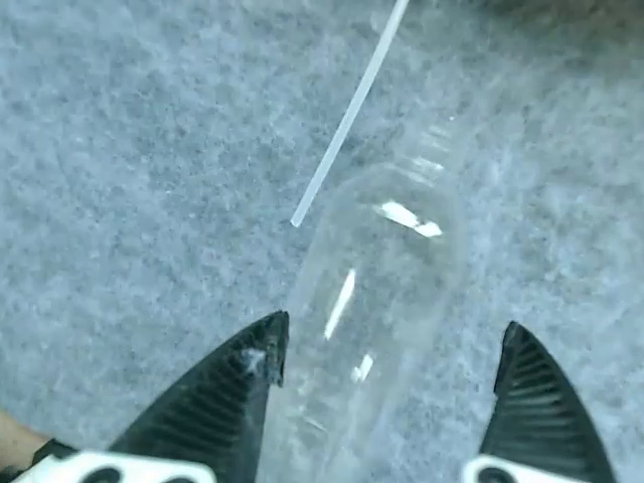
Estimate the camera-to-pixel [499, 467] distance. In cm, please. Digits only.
7.1
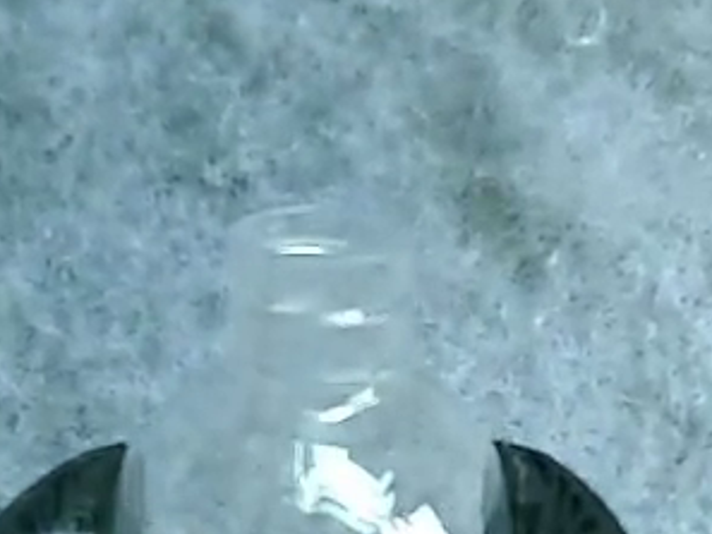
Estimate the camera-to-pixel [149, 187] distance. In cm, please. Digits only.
15.1
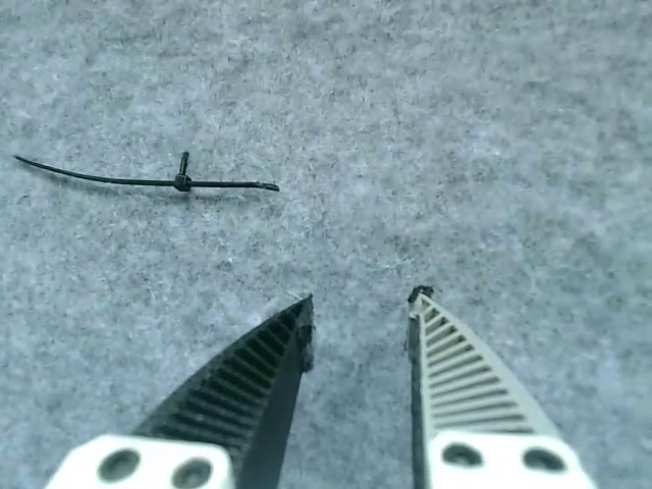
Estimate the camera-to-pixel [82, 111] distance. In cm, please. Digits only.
17.6
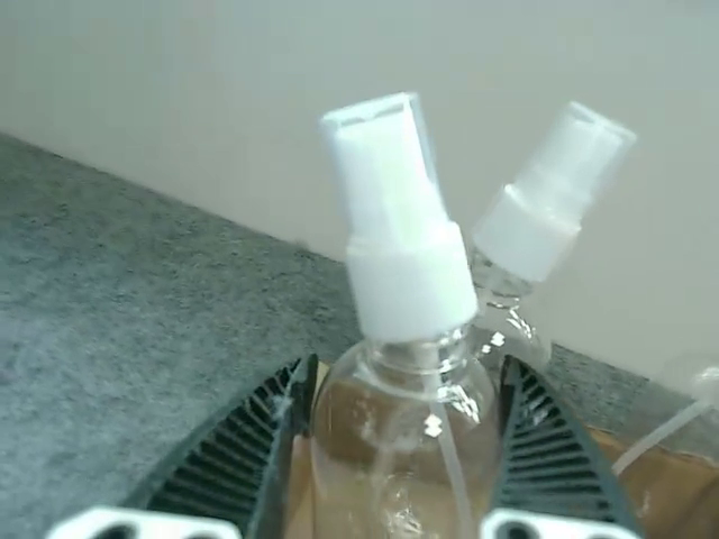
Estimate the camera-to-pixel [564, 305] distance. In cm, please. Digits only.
30.3
